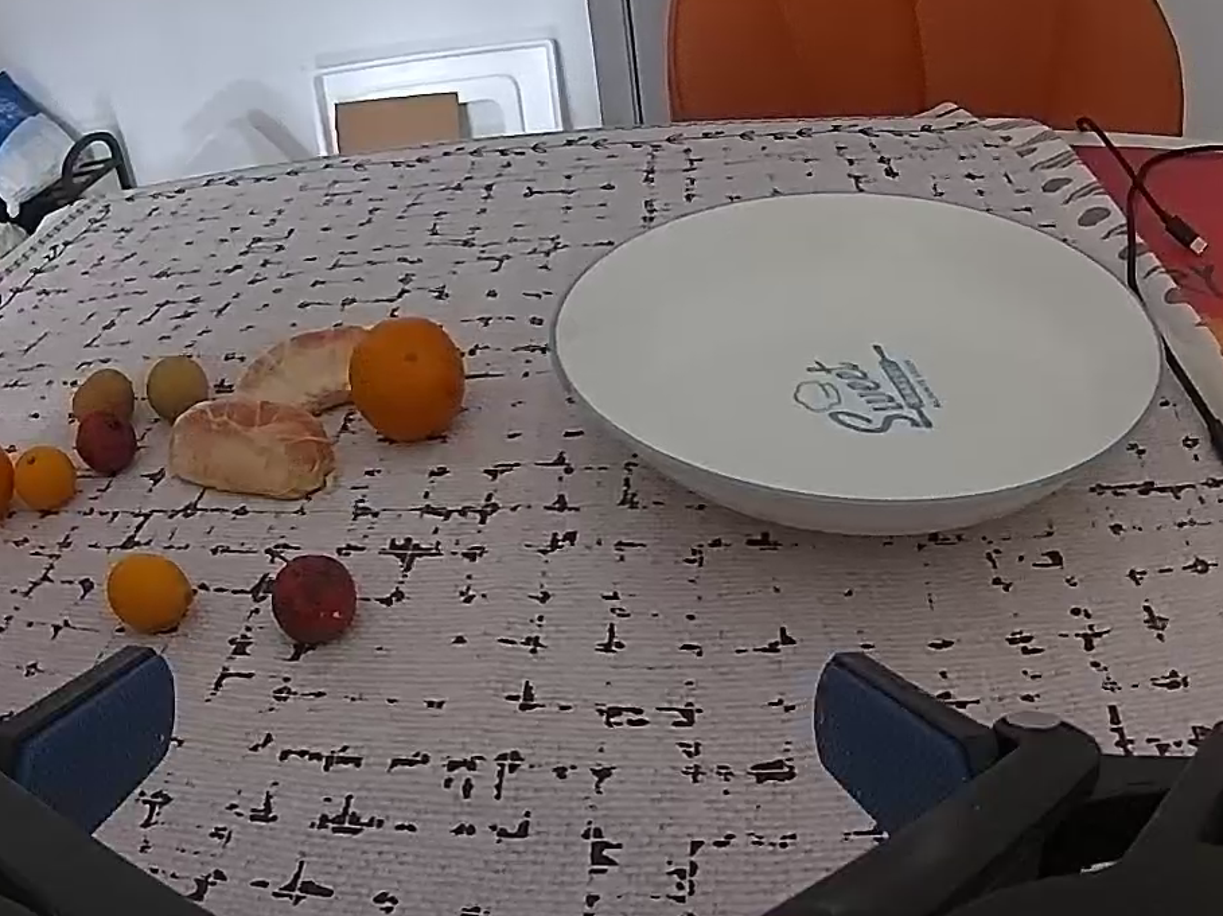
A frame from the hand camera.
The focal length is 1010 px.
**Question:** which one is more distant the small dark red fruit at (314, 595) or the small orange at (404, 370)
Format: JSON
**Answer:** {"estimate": "small orange"}

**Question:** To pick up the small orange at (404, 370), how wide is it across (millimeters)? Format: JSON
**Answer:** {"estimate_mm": 39}

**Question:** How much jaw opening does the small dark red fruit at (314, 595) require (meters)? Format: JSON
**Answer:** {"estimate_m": 0.024}

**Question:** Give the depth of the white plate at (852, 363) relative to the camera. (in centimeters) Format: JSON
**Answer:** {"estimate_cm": 34.4}

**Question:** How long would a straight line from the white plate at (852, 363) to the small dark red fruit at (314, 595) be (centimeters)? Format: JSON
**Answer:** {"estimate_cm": 20.4}

